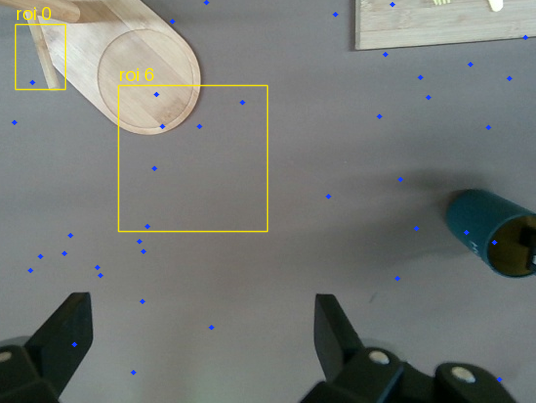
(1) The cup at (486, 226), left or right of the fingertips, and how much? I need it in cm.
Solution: 32.3cm right
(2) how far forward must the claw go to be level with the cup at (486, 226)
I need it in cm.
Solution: 28.6cm
